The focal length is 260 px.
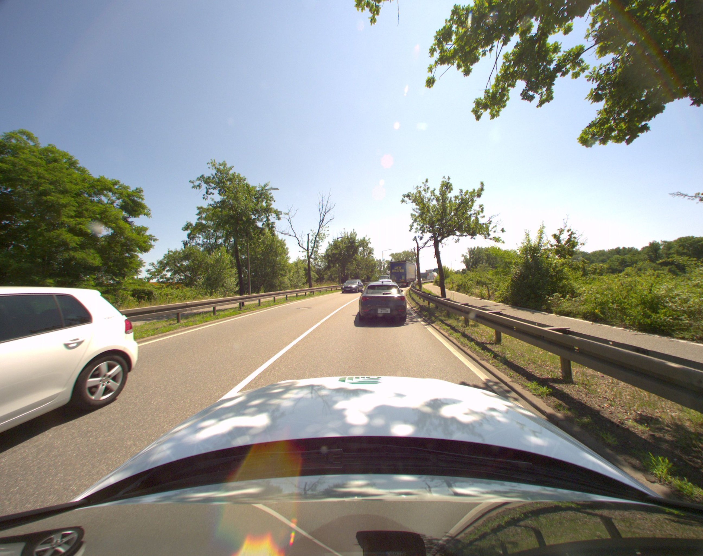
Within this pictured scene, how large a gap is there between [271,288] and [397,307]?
22.2m

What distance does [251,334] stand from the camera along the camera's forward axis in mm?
7327

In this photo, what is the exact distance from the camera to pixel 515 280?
11.7 metres

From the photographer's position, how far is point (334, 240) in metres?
38.1

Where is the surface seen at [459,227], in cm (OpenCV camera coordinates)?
(481, -225, 1231)

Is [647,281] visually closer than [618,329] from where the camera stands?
No

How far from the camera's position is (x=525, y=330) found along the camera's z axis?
414 cm

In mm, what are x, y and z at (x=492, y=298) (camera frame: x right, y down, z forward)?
(7552, 1189, 14577)

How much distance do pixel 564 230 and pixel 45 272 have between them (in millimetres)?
32389

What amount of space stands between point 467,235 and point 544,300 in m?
4.95

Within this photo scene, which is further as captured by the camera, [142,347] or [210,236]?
[210,236]

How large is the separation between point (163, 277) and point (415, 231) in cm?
3064

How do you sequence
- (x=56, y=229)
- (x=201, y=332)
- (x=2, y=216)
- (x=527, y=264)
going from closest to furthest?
(x=201, y=332) → (x=527, y=264) → (x=2, y=216) → (x=56, y=229)

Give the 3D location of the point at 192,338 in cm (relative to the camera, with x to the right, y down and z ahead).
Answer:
(-423, 159, 680)

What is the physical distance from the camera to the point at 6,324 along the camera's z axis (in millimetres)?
2638

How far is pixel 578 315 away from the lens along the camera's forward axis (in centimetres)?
812

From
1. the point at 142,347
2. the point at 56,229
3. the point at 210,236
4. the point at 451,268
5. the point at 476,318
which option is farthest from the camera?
the point at 210,236

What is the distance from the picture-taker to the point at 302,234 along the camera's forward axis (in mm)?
25755

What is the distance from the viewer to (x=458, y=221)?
13.2m

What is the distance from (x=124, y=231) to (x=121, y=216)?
3.40ft

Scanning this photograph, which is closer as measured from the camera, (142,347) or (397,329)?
(142,347)

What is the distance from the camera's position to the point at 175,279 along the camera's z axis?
94.8ft

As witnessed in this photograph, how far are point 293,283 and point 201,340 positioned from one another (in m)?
27.0
